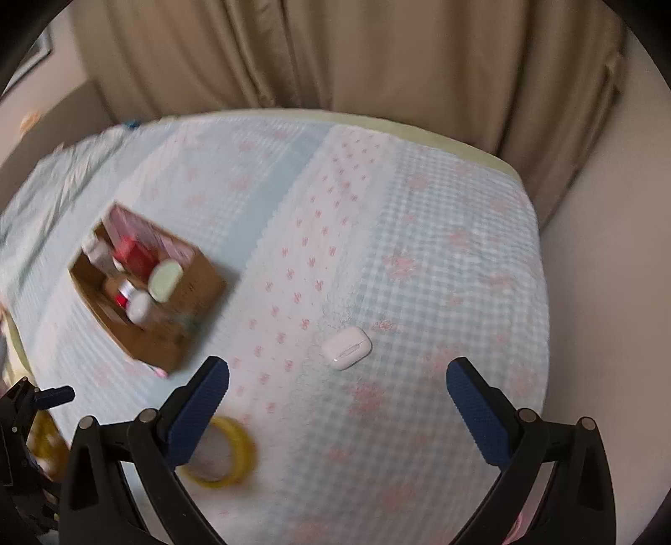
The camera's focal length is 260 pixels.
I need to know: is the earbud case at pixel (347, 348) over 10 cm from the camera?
yes
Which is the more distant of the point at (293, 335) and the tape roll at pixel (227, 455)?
point at (293, 335)
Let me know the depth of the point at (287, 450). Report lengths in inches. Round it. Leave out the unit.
10
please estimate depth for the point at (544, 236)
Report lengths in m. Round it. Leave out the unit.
0.55
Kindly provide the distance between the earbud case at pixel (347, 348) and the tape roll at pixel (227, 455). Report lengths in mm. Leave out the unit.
198
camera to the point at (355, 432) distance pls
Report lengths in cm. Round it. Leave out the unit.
26
